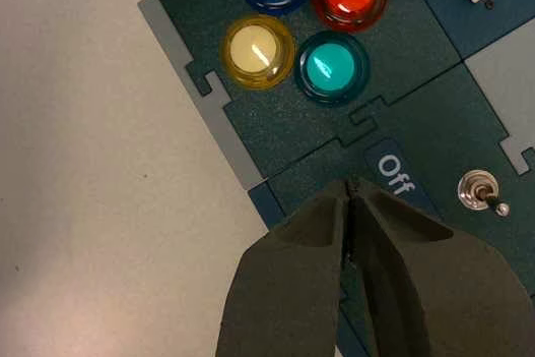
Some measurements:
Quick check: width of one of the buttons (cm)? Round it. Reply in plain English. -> I'd estimate 3cm.
